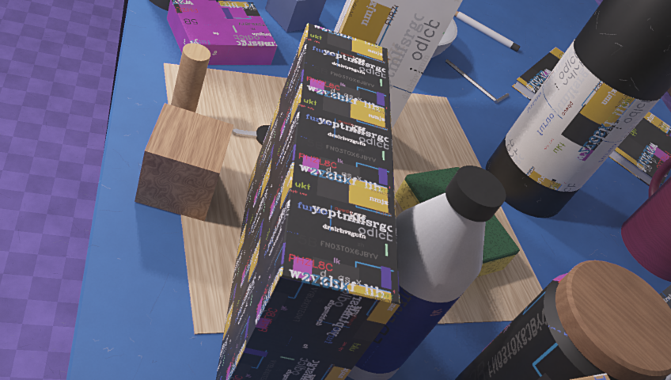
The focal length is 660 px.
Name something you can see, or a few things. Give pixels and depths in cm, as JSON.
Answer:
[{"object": "box", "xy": [317, 222], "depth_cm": 32.3}, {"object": "hex key", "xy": [476, 84], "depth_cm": 77.2}, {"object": "pen", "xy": [487, 31], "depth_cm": 86.6}]

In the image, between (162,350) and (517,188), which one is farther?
(517,188)

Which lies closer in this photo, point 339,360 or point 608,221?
point 339,360

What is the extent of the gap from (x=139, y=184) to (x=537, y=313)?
11.31 inches

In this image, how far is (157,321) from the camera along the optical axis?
1.432 ft

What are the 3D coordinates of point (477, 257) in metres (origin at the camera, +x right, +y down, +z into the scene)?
(0.081, 0.039, 0.378)

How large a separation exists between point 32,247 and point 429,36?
904mm

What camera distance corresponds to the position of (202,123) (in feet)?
1.623

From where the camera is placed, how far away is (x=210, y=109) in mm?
590

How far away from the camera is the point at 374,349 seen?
0.428m

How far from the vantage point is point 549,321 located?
0.376 metres

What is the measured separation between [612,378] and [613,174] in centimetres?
44.1

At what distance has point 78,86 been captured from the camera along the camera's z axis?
144.9cm

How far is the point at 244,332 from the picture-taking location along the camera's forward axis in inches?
13.86

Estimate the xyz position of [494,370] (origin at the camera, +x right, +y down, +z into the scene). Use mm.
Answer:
(100, 114, 417)

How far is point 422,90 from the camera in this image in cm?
73.0

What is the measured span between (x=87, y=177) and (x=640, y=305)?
1.129 metres

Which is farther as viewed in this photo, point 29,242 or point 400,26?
point 29,242
